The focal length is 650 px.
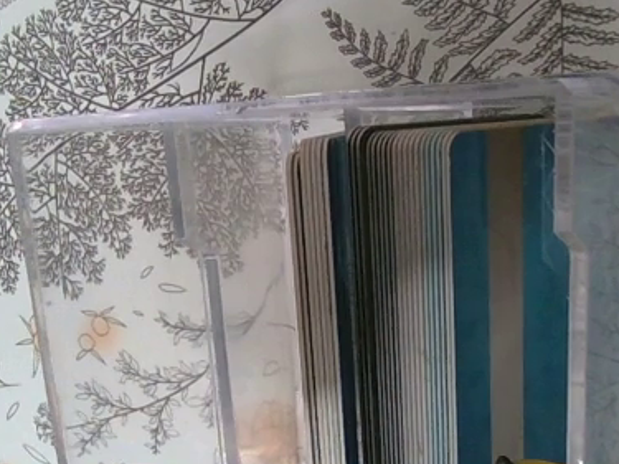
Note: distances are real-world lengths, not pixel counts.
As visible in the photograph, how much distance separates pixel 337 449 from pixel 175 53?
116mm

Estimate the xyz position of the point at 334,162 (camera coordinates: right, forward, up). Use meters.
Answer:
(0.004, 0.115, 0.012)

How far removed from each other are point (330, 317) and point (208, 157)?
0.263 ft

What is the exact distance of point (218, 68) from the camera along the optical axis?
17.5 cm

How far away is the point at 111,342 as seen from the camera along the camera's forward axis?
0.695ft

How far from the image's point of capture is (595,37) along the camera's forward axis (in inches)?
5.24

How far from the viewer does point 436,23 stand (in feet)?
0.483

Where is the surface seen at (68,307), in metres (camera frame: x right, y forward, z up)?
(-0.081, 0.217, -0.026)

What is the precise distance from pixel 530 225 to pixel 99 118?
0.134 metres

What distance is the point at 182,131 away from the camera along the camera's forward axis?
184 millimetres

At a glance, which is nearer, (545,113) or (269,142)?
(545,113)

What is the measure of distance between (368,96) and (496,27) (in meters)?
0.033

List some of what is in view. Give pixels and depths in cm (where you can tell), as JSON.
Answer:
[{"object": "credit cards", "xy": [428, 380], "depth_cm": 11.5}, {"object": "clear plastic box", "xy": [108, 232]}]

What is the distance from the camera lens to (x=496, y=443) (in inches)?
4.73

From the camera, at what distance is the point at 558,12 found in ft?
0.444

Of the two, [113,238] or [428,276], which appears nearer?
[428,276]

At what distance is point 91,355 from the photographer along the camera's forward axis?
0.712 feet
